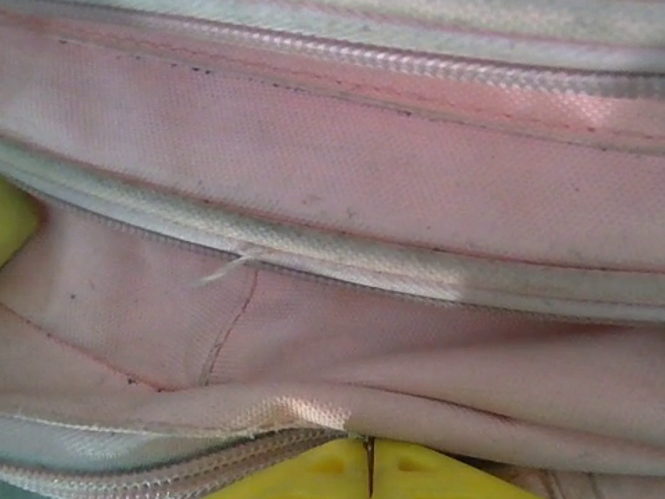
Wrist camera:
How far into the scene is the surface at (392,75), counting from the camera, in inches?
3.4 in

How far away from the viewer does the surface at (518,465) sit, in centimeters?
8.5 cm

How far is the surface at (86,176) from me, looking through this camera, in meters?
0.101 m

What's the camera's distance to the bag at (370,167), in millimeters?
88 mm

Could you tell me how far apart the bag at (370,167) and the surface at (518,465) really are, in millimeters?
54 mm

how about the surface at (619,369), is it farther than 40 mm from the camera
Yes

